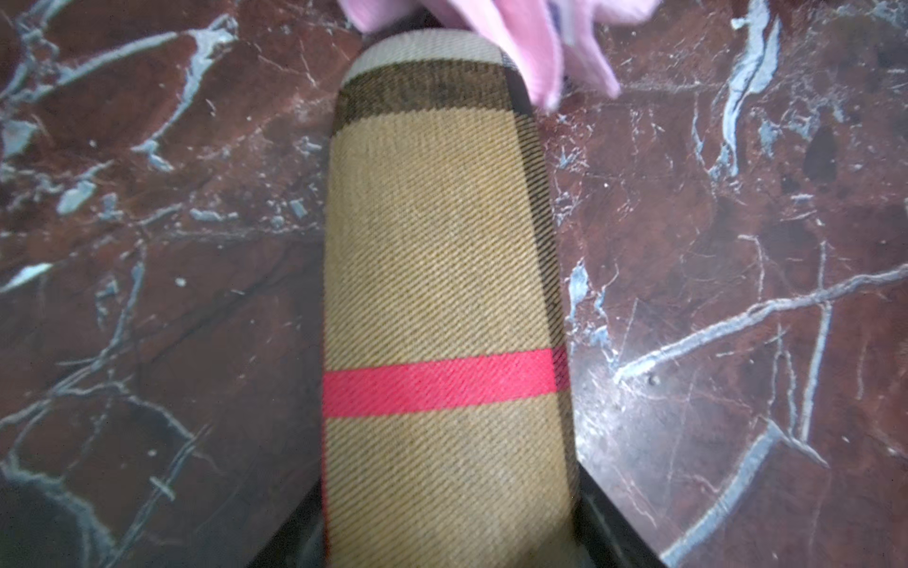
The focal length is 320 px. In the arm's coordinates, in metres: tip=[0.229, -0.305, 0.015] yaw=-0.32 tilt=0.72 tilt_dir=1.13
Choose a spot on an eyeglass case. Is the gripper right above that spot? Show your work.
Eyeglass case: pixel (442, 274)
Spot straight below the gripper: (453, 461)
Gap right in the image: about -0.005 m
Gap up in the image: about 0.045 m
Image right, in the arm's axes = (cos(yaw), sin(yaw)) = (cos(-0.32), sin(-0.32)) = (0.949, -0.315)
Image up, in the arm's axes = (-sin(yaw), cos(yaw)) = (0.315, 0.949)
Move = gap right * image right + gap up * image up = -0.005 * (0.949, -0.315) + 0.045 * (0.315, 0.949) = (0.009, 0.044) m
New position = tip + move = (0.229, -0.305) + (0.009, 0.044) = (0.238, -0.261) m
Length of the move = sqrt(0.009^2 + 0.044^2) = 0.045 m
Lined up (within 0.02 m)? 0.045 >= 0.02, so no
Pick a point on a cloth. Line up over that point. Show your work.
Cloth: pixel (520, 34)
Spot straight below the gripper: (453, 461)
Gap right in the image: about 0.022 m
Gap up in the image: about 0.127 m
Image right, in the arm's axes = (cos(yaw), sin(yaw)) = (cos(-0.32), sin(-0.32)) = (0.949, -0.315)
Image up, in the arm's axes = (-sin(yaw), cos(yaw)) = (0.315, 0.949)
Move = gap right * image right + gap up * image up = 0.022 * (0.949, -0.315) + 0.127 * (0.315, 0.949) = (0.061, 0.114) m
New position = tip + move = (0.229, -0.305) + (0.061, 0.114) = (0.290, -0.191) m
Length of the move = sqrt(0.061^2 + 0.114^2) = 0.129 m
Lined up before the move (within 0.02 m)? 0.129 >= 0.02, so no
